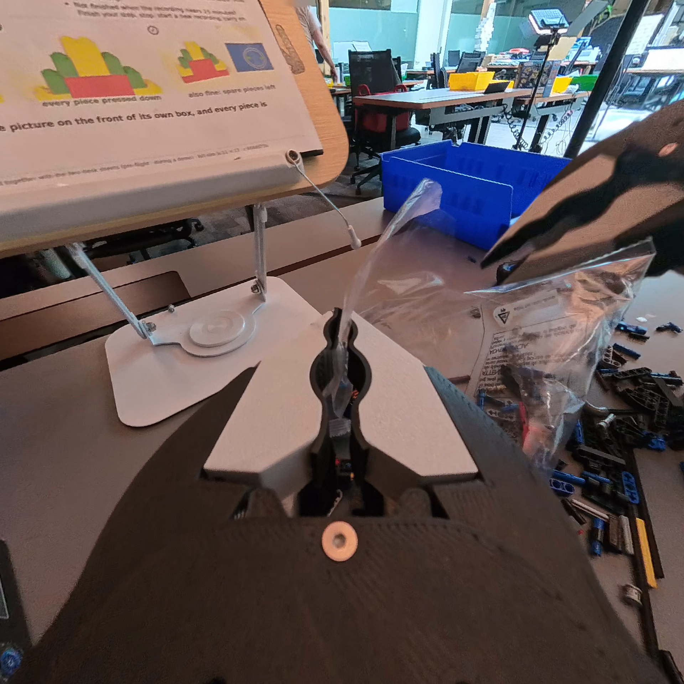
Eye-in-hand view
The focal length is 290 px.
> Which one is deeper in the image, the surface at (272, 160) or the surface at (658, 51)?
the surface at (658, 51)
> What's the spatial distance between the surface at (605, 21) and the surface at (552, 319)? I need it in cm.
680.8cm
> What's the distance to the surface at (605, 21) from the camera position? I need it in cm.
396.6cm
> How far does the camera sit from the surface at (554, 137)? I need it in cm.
334.3cm
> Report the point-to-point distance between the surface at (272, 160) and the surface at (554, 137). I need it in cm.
460.3cm
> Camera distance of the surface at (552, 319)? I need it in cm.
16.4cm
